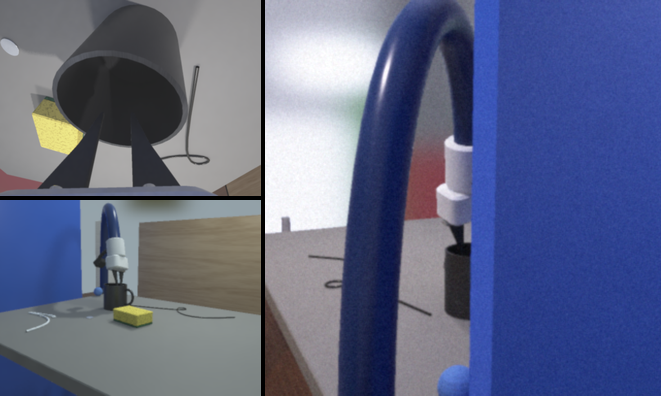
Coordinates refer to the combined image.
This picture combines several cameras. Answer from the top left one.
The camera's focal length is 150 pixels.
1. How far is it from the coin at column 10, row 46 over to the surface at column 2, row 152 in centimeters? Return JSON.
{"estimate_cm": 43.0}
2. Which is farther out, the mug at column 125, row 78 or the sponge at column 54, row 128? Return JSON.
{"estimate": "sponge"}
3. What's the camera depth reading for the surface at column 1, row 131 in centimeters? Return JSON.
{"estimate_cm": 36.6}
